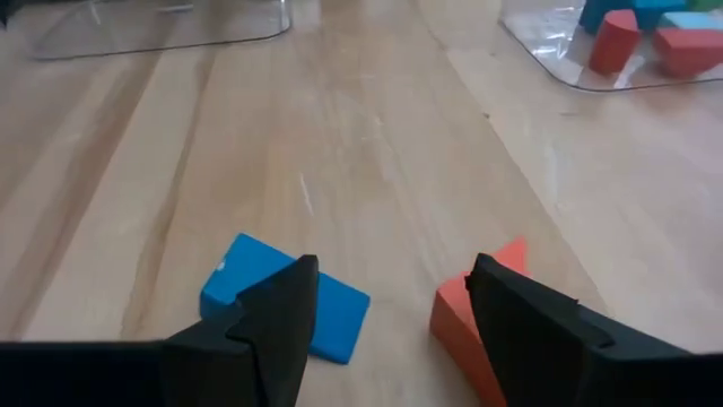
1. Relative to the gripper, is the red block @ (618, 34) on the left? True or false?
false
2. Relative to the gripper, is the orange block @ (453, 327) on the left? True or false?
false
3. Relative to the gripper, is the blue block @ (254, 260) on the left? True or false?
true
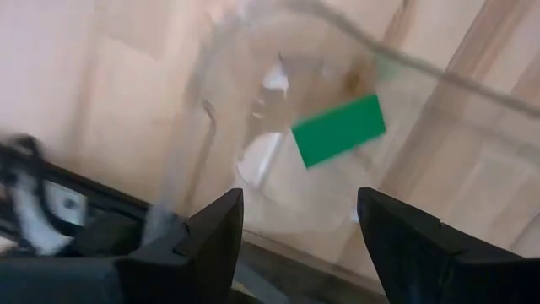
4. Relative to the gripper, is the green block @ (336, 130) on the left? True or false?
false
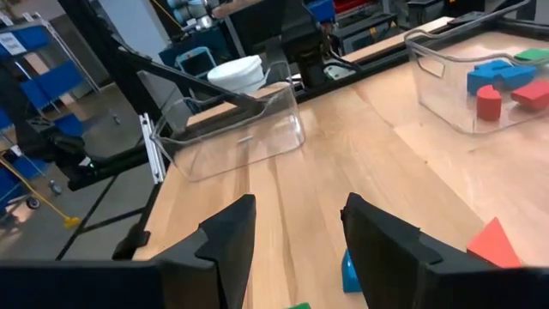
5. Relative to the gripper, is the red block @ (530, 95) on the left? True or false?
false
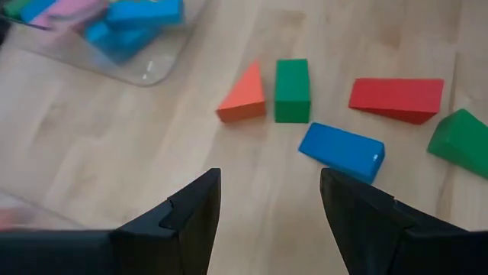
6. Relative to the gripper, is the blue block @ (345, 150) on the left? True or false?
false
